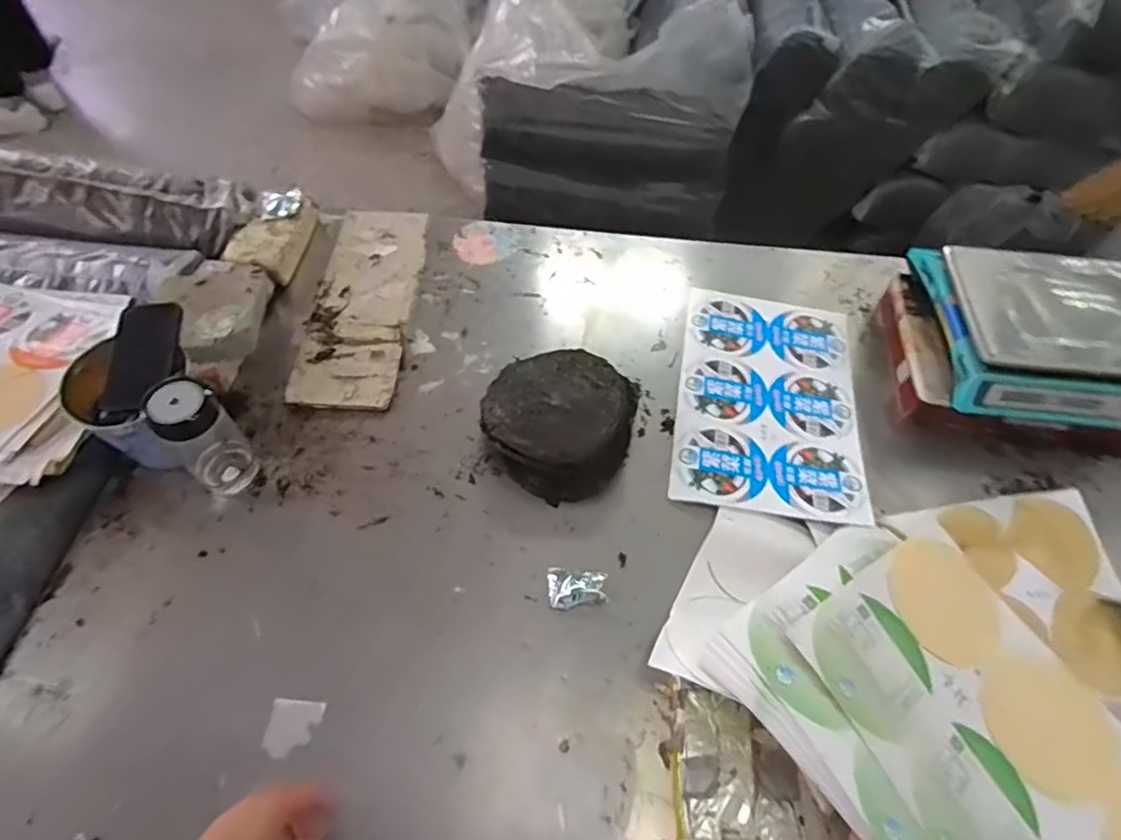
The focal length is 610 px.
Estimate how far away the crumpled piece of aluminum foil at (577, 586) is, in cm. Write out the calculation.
Opposite edges: (547, 595), (606, 595)
Real size ≈ 7.6 cm
Size in the image = 606 − 547 = 59 px
Depth = focal length × real size ÷ size in the image = 610 × 7.6 ÷ 59 = 78.6 cm
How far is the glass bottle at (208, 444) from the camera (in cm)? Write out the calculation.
Opposite edges: (160, 382), (244, 490)
Real size ≈ 17.7 cm
Size in the image = √((244 − 160)² + (490 − 382)²) = 137 px
Depth = focal length × real size ÷ size in the image = 610 × 17.7 ÷ 137 = 78.8 cm
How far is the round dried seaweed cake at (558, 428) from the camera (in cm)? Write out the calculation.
Opposite edges: (478, 423), (633, 423)
Real size ≈ 22.5 cm
Size in the image = 633 − 478 = 155 px
Depth = focal length × real size ÷ size in the image = 610 × 22.5 ÷ 155 = 88.5 cm
